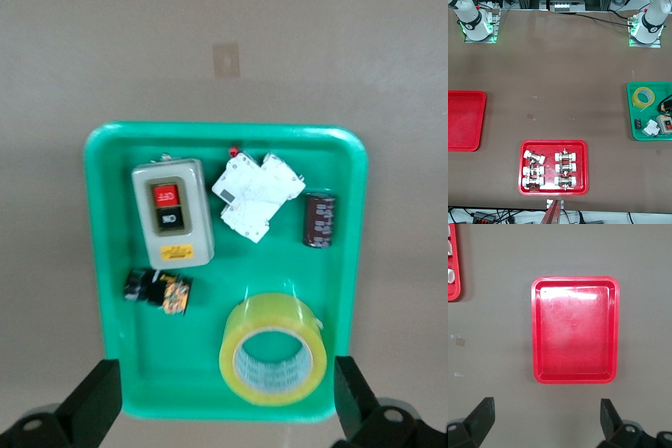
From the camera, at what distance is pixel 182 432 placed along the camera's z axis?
1.526 ft

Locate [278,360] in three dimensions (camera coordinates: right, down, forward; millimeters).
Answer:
(65, 162, 422)

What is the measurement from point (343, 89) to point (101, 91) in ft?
0.75

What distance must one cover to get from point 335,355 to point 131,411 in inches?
9.59

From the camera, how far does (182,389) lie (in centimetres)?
44.0

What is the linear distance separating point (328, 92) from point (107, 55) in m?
0.21

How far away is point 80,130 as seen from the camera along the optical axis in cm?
36.7

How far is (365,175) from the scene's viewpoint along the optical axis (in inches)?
12.85

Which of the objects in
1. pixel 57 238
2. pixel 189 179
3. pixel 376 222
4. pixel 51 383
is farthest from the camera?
pixel 51 383

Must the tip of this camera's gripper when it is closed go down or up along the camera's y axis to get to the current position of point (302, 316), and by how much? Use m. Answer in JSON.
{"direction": "down", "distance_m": 0.031}

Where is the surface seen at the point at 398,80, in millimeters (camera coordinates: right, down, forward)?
(164, -134, 326)

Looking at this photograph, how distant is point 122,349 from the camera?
1.344 ft

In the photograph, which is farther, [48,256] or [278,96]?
[48,256]

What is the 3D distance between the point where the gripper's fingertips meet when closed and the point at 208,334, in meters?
0.27

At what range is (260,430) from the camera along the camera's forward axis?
45.5 cm

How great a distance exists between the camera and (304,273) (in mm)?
388

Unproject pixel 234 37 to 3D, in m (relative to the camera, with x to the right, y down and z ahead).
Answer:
(0.010, -0.170, 0.330)

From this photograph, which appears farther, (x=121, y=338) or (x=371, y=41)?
(x=121, y=338)

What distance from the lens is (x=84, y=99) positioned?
1.175 ft

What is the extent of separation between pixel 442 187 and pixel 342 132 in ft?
0.42

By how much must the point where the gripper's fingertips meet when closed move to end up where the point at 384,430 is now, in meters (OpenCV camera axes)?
(0.041, -0.008, -0.070)

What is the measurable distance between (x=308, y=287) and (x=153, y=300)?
6.54 inches

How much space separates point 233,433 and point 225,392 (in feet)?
0.24

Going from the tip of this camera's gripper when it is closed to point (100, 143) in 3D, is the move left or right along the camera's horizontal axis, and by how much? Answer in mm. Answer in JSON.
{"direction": "left", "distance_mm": 115}

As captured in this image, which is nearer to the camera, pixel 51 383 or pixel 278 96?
pixel 278 96

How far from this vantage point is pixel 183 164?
12.49 inches

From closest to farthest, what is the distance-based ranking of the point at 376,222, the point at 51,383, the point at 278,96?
the point at 278,96
the point at 376,222
the point at 51,383
